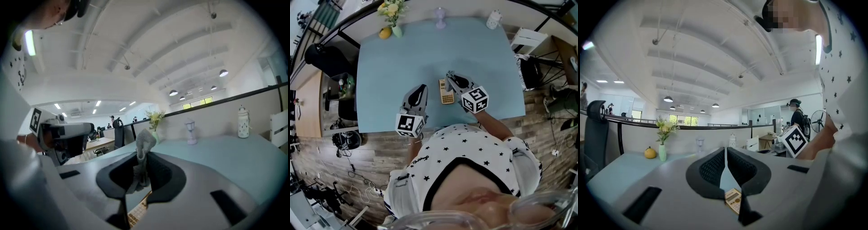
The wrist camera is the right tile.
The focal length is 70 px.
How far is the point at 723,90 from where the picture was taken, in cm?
Approximately 530.6 centimeters.

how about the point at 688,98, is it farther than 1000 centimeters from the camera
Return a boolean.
false

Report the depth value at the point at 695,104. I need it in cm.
About 571.8 centimeters from the camera.

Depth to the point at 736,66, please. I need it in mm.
I'd say 2882 millimeters.

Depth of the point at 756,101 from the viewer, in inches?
The camera is 152.1 inches from the point at 756,101.

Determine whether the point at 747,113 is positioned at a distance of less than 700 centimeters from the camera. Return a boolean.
true

